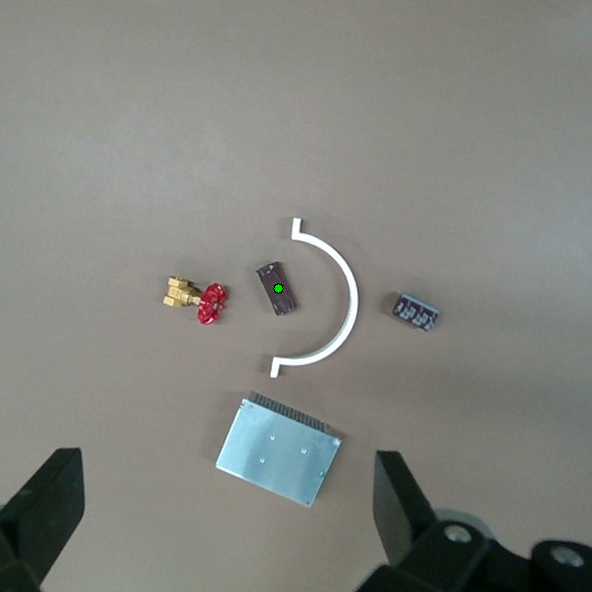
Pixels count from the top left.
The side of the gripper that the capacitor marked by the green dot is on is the right.
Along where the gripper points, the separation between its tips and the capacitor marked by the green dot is 0.445 m.
